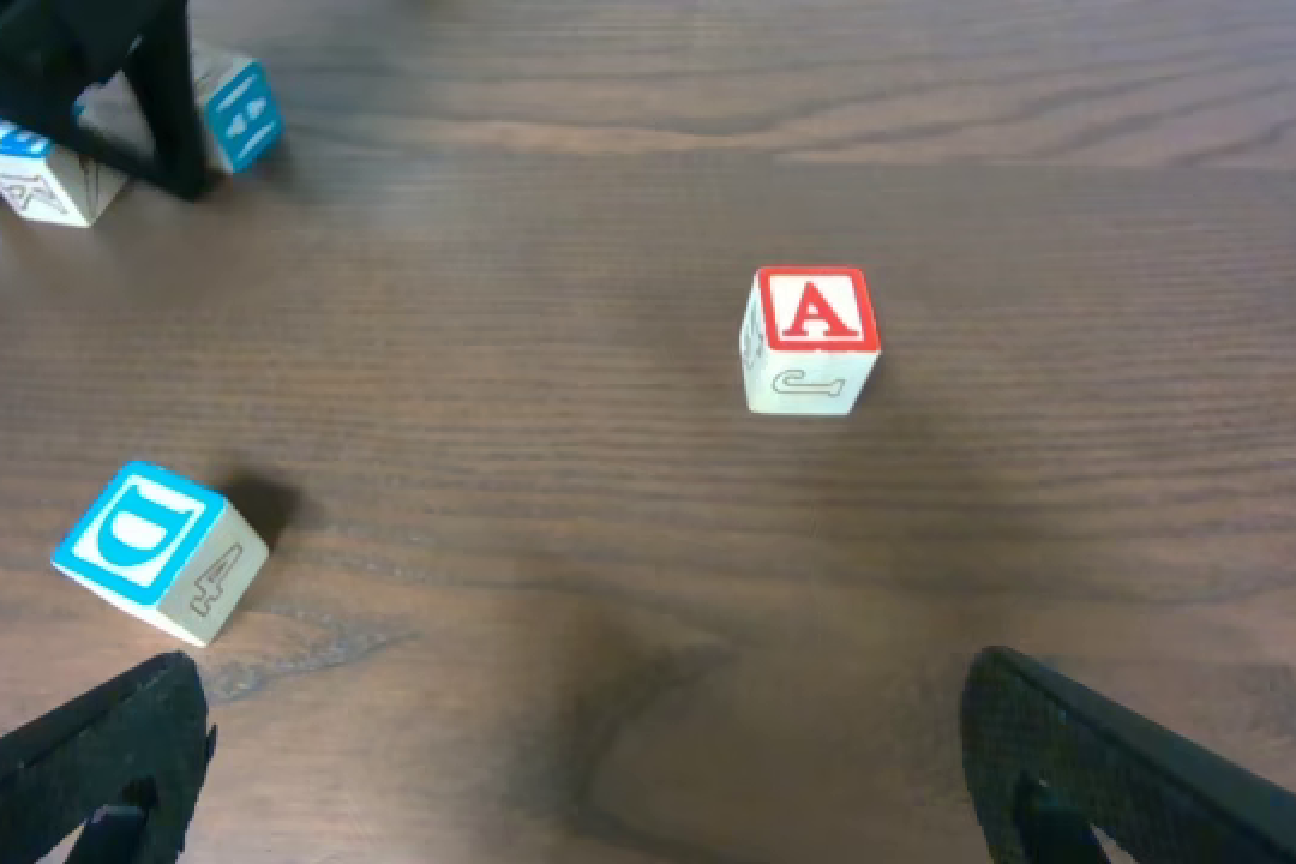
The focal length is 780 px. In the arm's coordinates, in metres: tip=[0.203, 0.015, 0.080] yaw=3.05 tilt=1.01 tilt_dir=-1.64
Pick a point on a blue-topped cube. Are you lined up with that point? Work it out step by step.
Blue-topped cube: pixel (34, 169)
Where the gripper would land, going straight down: (582, 815)
Offset right in the image: about -0.178 m
Offset up in the image: about 0.184 m
Image right, in the arm's axes = (cos(yaw), sin(yaw)) = (cos(3.05), sin(3.05)) = (-0.996, 0.091)
Image up, in the arm's axes = (-sin(yaw), cos(yaw)) = (-0.091, -0.996)
Move = offset right * image right + offset up * image up = -0.178 * (-0.996, 0.091) + 0.184 * (-0.091, -0.996) = (0.161, -0.199) m
Goal = tip + move = (0.203, 0.015) + (0.161, -0.199) = (0.364, -0.184) m
Length of the move = sqrt(0.161^2 + (-0.199)^2) = 0.256 m
Lined up (within 0.02 m)? 0.256 >= 0.02, so no
